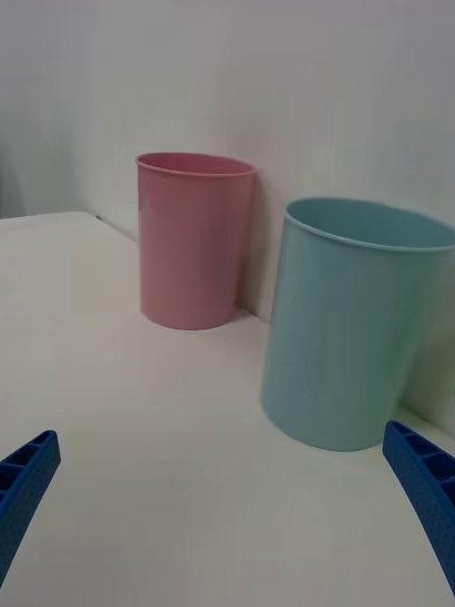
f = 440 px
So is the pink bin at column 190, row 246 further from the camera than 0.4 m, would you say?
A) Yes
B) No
A
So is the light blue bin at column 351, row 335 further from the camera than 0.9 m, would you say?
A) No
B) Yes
A
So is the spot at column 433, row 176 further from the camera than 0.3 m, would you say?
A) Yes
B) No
A
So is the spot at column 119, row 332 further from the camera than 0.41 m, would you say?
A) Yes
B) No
A
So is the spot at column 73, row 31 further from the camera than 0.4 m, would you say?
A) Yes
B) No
A
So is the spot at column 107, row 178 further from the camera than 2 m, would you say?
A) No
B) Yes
A
